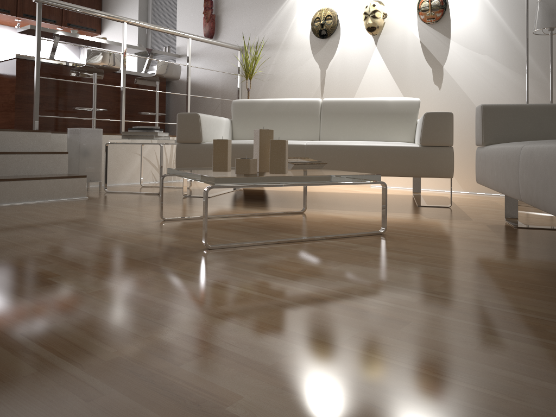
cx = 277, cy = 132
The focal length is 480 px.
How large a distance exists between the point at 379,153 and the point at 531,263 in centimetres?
141

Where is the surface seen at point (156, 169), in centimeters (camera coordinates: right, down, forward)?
(-115, 35, 449)

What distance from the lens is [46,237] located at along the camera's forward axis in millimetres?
1818

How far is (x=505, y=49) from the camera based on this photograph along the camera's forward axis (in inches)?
146

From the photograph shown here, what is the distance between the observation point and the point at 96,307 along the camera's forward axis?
1053 mm

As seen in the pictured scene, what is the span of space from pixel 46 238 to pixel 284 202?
157 cm

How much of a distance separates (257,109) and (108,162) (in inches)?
55.9

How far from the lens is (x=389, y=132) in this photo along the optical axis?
346cm

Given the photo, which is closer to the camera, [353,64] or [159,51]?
[353,64]

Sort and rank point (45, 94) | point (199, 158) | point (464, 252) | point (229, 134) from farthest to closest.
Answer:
1. point (45, 94)
2. point (229, 134)
3. point (199, 158)
4. point (464, 252)

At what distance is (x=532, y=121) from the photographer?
2.20 m

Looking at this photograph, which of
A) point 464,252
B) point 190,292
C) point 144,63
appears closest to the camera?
point 190,292

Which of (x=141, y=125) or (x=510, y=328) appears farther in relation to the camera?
(x=141, y=125)

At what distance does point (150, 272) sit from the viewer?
1345 mm

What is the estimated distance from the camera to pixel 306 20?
490 centimetres

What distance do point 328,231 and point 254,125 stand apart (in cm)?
179

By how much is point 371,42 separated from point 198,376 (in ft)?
13.1

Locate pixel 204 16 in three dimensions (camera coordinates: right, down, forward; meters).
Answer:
(-0.87, -1.38, 5.68)

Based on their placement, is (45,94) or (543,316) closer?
(543,316)

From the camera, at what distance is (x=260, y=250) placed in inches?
65.0

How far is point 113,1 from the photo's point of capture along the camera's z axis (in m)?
7.14

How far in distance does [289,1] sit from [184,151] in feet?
8.27

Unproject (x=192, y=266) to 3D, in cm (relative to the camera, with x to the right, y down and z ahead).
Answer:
(-25, 40, 141)
